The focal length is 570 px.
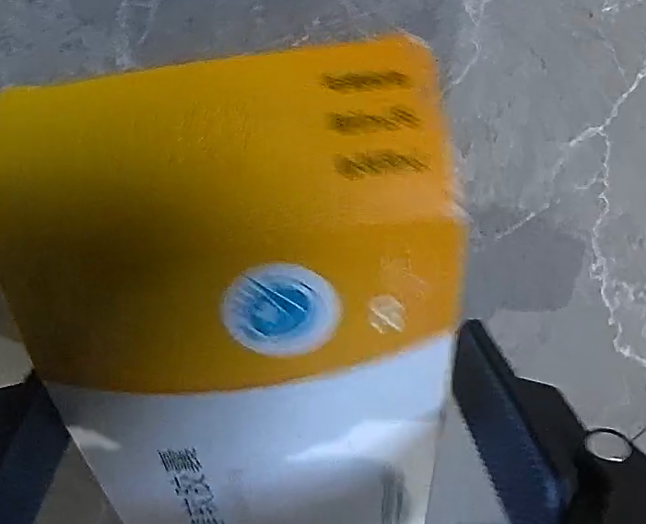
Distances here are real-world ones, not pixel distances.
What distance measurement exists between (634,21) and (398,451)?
10.3cm

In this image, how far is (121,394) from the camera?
0.089 meters

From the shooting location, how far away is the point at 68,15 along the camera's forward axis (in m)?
0.088

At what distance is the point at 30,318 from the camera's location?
0.263 feet

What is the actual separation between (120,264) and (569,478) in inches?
2.87

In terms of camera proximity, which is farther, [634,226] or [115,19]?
[634,226]

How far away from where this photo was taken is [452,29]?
10.0 cm

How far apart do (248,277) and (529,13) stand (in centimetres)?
7.6

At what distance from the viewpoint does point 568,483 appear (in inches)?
2.95

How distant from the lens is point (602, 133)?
0.389 feet

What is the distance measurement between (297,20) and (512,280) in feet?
0.270

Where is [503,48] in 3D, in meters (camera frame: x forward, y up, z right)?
(0.104, 0.042, 0.037)

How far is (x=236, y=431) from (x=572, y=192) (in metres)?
0.092

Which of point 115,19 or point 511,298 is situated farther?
point 511,298

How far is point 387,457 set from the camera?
106 millimetres

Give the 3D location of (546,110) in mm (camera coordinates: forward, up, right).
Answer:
(113, 31, 49)

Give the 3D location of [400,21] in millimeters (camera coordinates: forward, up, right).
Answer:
(98, 44, 15)

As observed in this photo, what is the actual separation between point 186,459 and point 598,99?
11.3 cm

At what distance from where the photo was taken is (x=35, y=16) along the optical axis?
0.087 m

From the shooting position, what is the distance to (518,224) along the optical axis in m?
0.128
